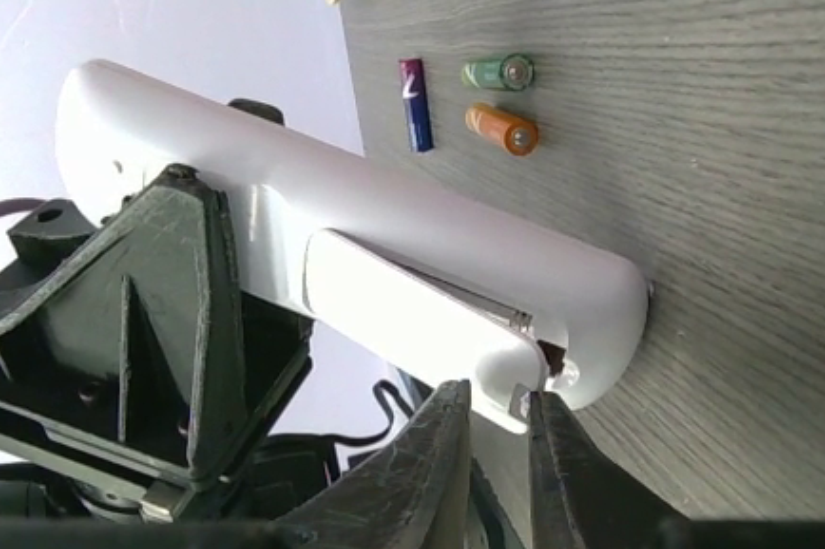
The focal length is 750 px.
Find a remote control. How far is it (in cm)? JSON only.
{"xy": [468, 247], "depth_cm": 15.5}
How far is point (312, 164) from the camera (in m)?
0.160
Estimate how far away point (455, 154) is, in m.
0.318
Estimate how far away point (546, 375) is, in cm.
15.3
